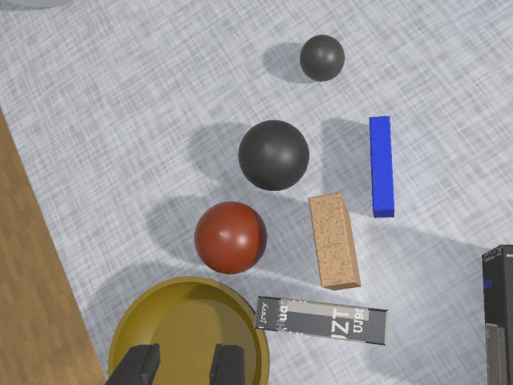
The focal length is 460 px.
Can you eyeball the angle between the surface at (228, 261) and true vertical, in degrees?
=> Around 42°
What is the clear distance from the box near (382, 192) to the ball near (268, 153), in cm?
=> Around 3.3cm
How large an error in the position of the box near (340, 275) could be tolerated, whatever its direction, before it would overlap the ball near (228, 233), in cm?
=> Around 3.0cm
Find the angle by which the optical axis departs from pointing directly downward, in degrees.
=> Around 21°
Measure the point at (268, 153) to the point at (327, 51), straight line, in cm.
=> Around 7.1cm
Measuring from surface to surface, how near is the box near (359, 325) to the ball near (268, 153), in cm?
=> Around 5.7cm
